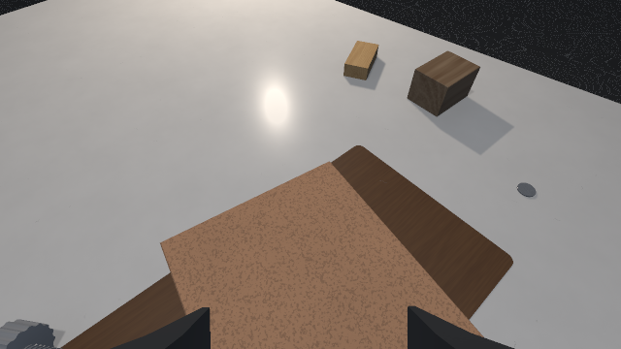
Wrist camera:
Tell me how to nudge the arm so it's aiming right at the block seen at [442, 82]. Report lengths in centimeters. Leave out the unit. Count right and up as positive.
(17.1, 17.0)
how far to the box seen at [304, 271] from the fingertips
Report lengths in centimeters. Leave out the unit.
8.8
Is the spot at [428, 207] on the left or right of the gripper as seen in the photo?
right
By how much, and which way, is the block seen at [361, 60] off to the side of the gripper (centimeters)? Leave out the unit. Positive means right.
8.1
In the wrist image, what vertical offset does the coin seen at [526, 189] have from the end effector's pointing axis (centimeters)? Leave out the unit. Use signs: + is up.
3.7
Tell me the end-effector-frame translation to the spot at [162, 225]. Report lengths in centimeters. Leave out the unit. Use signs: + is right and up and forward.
(-15.4, 0.1, 22.4)
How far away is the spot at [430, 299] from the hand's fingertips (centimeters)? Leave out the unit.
10.7
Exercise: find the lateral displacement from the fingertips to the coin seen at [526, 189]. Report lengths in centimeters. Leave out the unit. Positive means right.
24.6
